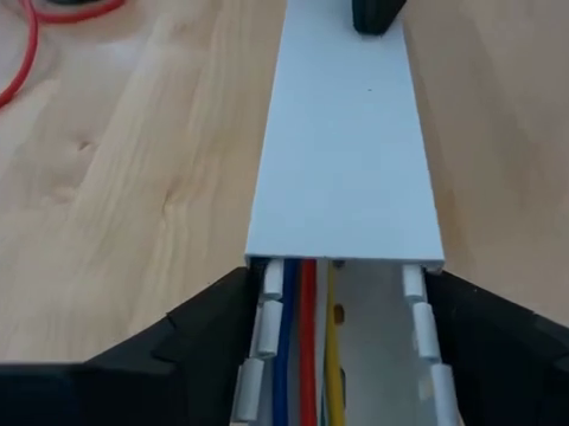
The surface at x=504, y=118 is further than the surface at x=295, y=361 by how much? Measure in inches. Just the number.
2.7
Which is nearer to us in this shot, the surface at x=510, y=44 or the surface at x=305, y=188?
surface at x=305, y=188
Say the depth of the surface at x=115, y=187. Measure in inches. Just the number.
7.3
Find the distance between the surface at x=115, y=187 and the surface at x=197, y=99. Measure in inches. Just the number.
2.7
